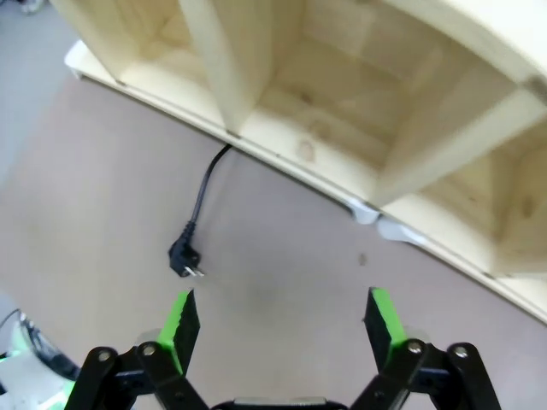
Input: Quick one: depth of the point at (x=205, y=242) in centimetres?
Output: 40.0
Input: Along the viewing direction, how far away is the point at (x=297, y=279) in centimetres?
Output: 39.2
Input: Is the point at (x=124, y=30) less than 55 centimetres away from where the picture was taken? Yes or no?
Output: Yes
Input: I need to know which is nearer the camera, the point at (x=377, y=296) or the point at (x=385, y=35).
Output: point at (x=377, y=296)
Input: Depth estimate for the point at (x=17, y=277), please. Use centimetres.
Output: 38.8
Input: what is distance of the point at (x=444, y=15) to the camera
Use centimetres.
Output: 9.2
